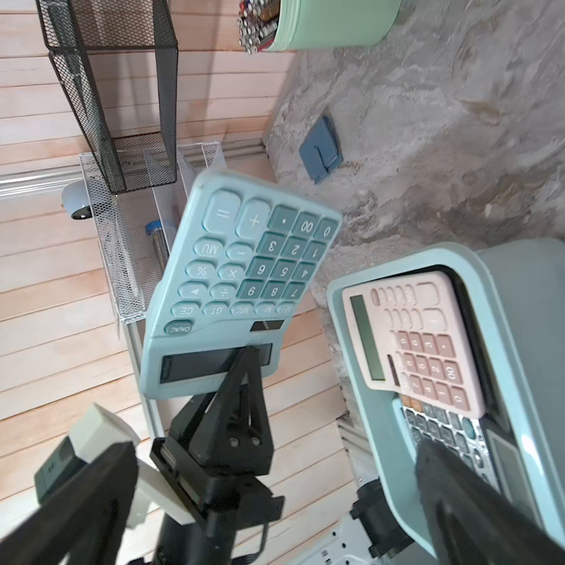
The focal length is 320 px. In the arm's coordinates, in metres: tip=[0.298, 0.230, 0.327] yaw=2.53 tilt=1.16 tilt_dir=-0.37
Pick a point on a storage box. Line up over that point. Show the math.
Storage box: pixel (539, 343)
Spot straight below the gripper: right of the picture
Error right in the picture: about -0.023 m
Error up in the picture: about -0.080 m
Picture right, in the arm's axes = (cos(yaw), sin(yaw)) = (cos(2.53), sin(2.53)) = (-0.819, 0.574)
Picture up, in the arm's axes = (-sin(yaw), cos(yaw)) = (-0.574, -0.819)
Move = error right * picture right + error up * picture up = -0.023 * (-0.819, 0.574) + (-0.080) * (-0.574, -0.819) = (0.065, 0.052) m
Goal = tip + move = (0.298, 0.230) + (0.065, 0.052) = (0.363, 0.282) m
Distance to move = sqrt(0.065^2 + 0.052^2) = 0.083 m
Lined up already (within 0.02 m)? 0.083 >= 0.02, so no
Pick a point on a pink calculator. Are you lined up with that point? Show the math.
Pink calculator: pixel (417, 337)
Spot straight below the gripper: right of the picture
Error right in the picture: about -0.090 m
Error up in the picture: about -0.126 m
Picture right, in the arm's axes = (cos(yaw), sin(yaw)) = (cos(2.53), sin(2.53)) = (-0.819, 0.574)
Picture up, in the arm's axes = (-sin(yaw), cos(yaw)) = (-0.574, -0.819)
Move = error right * picture right + error up * picture up = -0.090 * (-0.819, 0.574) + (-0.126) * (-0.574, -0.819) = (0.146, 0.052) m
Goal = tip + move = (0.298, 0.230) + (0.146, 0.052) = (0.444, 0.282) m
Distance to move = sqrt(0.146^2 + 0.052^2) = 0.155 m
Lined up (within 0.02 m)? 0.155 >= 0.02, so no
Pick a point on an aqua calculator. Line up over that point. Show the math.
Aqua calculator: pixel (251, 264)
Spot straight below the gripper: right of the picture
Error right in the picture: about -0.111 m
Error up in the picture: about -0.016 m
Picture right, in the arm's axes = (cos(yaw), sin(yaw)) = (cos(2.53), sin(2.53)) = (-0.819, 0.574)
Picture up, in the arm's axes = (-sin(yaw), cos(yaw)) = (-0.574, -0.819)
Move = error right * picture right + error up * picture up = -0.111 * (-0.819, 0.574) + (-0.016) * (-0.574, -0.819) = (0.100, -0.051) m
Goal = tip + move = (0.298, 0.230) + (0.100, -0.051) = (0.398, 0.179) m
Distance to move = sqrt(0.100^2 + (-0.051)^2) = 0.112 m
Lined up already (within 0.02 m)? 0.112 >= 0.02, so no
